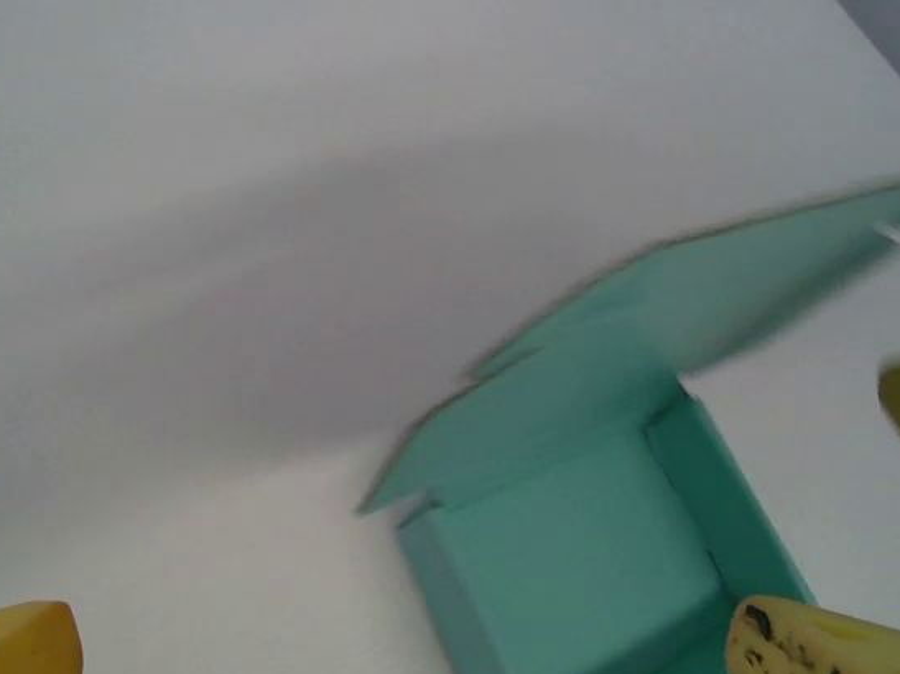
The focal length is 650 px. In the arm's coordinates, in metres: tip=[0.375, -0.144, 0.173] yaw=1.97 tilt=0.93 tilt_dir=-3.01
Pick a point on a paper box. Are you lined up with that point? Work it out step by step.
Paper box: pixel (588, 535)
Spot straight below the gripper: (257, 663)
Gap right in the picture: about 0.146 m
Gap up in the picture: about 0.058 m
Picture right, in the arm's axes = (cos(yaw), sin(yaw)) = (cos(1.97), sin(1.97)) = (-0.389, 0.921)
Picture up, in the arm's axes = (-sin(yaw), cos(yaw)) = (-0.921, -0.389)
Move = gap right * picture right + gap up * picture up = 0.146 * (-0.389, 0.921) + 0.058 * (-0.921, -0.389) = (-0.110, 0.112) m
Target = tip + move = (0.375, -0.144) + (-0.110, 0.112) = (0.265, -0.032) m
Length of the move = sqrt((-0.110)^2 + 0.112^2) = 0.157 m
Lined up (within 0.02 m)? 0.157 >= 0.02, so no
